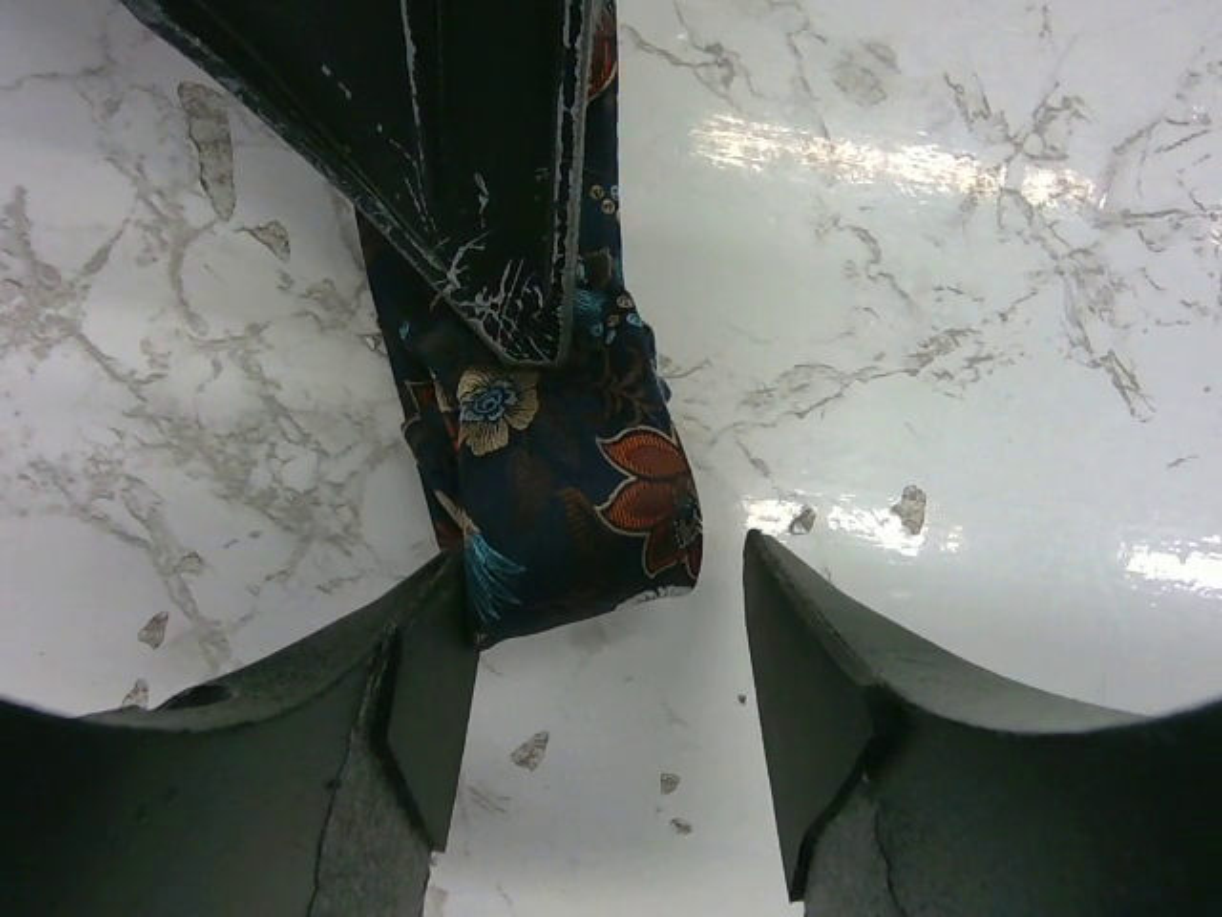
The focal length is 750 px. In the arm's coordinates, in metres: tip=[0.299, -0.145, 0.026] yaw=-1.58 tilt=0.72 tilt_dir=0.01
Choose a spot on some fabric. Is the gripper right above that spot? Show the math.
Fabric: at (554, 469)
Spot straight below the gripper: (613, 555)
Gap right in the image ≈ -0.010 m
Gap up in the image ≈ 0.020 m
Image right, in the arm's axes = (cos(yaw), sin(yaw)) = (cos(-1.58), sin(-1.58)) = (-0.009, -1.000)
Image up, in the arm's axes = (-sin(yaw), cos(yaw)) = (1.000, -0.009)
Move = gap right × image right + gap up × image up = -0.010 × (-0.009, -1.000) + 0.020 × (1.000, -0.009) = (0.020, 0.010) m
New position = tip + move = (0.299, -0.145) + (0.020, 0.010) = (0.319, -0.135) m
Length of the move = √(0.020² + 0.010²) = 0.022 m
Lined up (within 0.02 m)? 0.022 ≥ 0.02, so no
